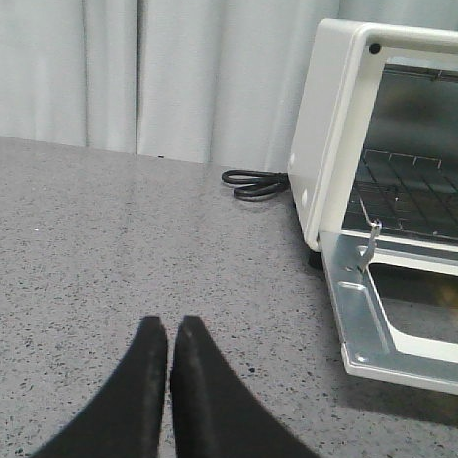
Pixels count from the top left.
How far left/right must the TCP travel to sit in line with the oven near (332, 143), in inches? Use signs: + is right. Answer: +4.9
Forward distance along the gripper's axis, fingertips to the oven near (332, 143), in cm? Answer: 26.8
